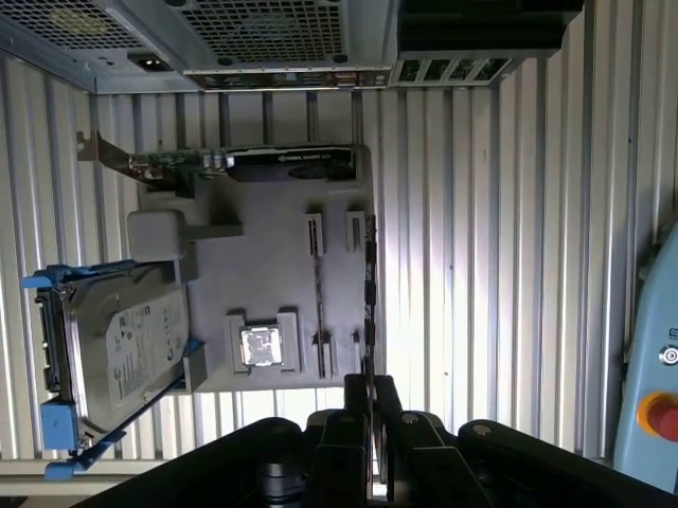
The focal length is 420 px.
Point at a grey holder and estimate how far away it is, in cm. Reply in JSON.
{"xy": [255, 266], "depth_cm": 37.0}
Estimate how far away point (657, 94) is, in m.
0.355
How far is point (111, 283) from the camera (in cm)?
26.6
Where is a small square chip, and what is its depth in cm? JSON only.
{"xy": [262, 345], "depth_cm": 36.6}
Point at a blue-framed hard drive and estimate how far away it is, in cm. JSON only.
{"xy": [118, 350], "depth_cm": 26.9}
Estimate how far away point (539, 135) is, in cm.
36.0
